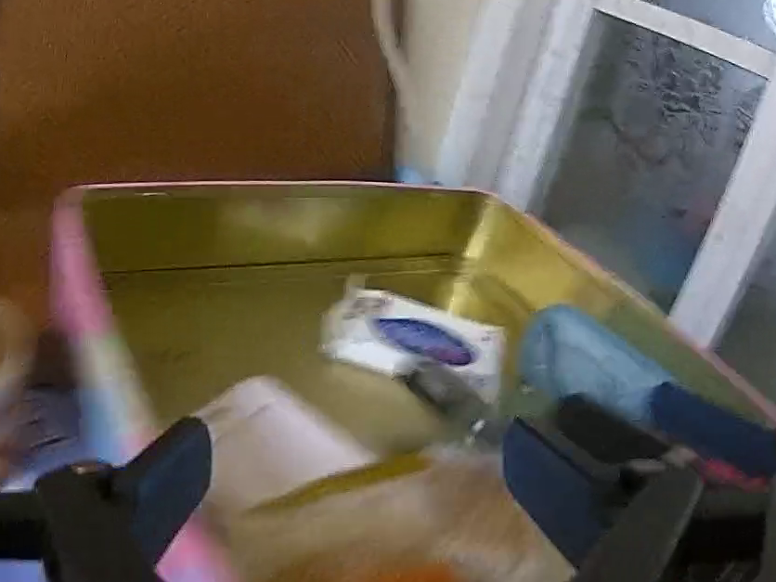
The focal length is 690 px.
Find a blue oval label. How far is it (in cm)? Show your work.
Location: (414, 337)
Edges: (375, 323), (475, 356)
Apparent span = sqrt((475 - 375)^2 + (356 - 323)^2) = 105 px
Real span: about 5.9 cm
Depth = focal length * real span / apparent span = 690 * 5.9 / 105 = 38.8 cm
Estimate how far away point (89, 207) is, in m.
0.346
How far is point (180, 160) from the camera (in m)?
0.469
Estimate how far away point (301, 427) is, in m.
0.286
